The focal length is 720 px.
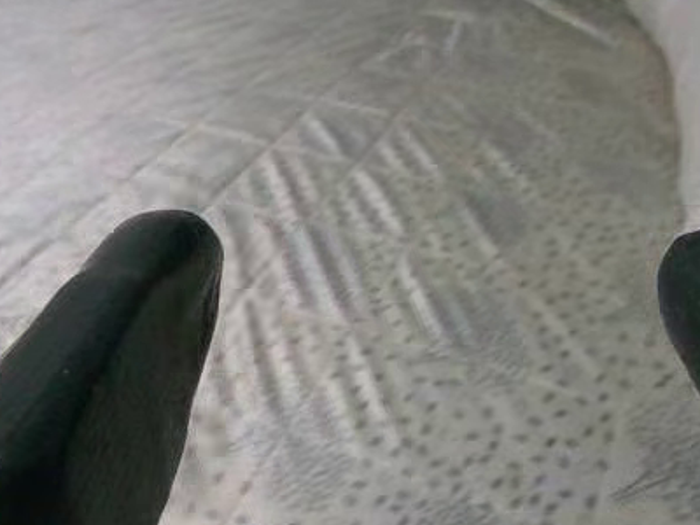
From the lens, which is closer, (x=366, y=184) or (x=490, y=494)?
(x=490, y=494)

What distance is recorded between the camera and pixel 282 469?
0.461 metres

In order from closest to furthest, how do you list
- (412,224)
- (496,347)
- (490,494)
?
(490,494), (496,347), (412,224)

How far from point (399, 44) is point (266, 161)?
28.1cm

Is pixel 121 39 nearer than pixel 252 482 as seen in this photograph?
No

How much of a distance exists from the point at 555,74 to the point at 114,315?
0.808 m

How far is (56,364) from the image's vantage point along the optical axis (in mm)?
69

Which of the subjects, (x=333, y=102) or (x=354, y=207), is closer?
(x=354, y=207)

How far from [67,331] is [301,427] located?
420mm

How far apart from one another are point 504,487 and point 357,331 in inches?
6.14

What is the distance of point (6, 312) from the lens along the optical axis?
573 mm

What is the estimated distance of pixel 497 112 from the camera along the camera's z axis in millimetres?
751

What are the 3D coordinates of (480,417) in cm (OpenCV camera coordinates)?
(8.7, 10.3, 47.9)

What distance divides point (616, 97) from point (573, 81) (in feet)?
0.179

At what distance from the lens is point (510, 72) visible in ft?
2.670

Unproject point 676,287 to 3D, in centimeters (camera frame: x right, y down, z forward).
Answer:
(4.7, 0.4, 10.0)

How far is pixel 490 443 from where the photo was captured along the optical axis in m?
0.465

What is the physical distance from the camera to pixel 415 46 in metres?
0.866

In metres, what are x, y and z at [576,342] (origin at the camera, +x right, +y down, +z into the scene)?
(0.166, 0.058, 0.519)

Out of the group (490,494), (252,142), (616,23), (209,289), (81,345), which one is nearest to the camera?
(81,345)

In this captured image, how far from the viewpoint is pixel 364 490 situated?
44.7 centimetres

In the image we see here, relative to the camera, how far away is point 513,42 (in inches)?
34.02

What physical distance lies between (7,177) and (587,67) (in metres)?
0.636
